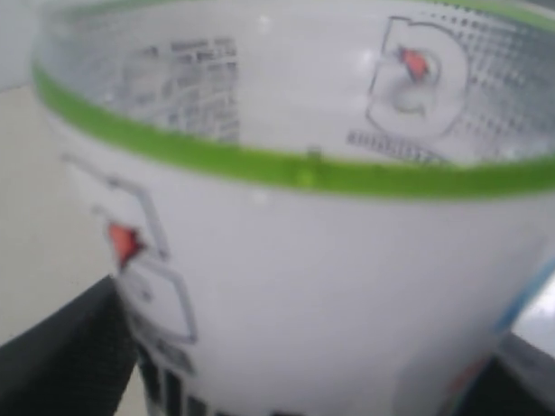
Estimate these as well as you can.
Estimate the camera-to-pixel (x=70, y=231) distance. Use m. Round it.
about 0.24 m

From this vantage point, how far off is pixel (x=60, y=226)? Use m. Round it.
about 0.24 m

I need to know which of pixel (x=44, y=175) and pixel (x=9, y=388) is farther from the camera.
pixel (x=44, y=175)

